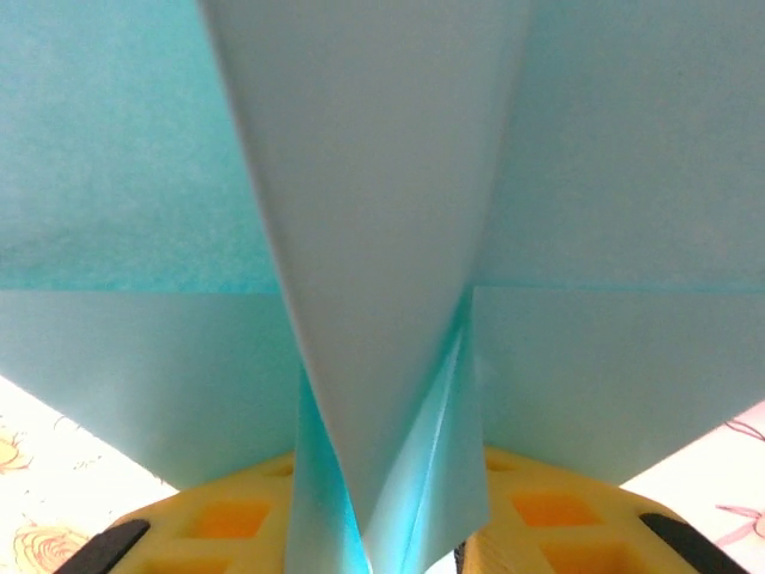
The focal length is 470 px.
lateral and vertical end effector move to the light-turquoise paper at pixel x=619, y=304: 1.6 in right; 1.4 in up
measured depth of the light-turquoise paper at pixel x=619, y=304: 3.2 in
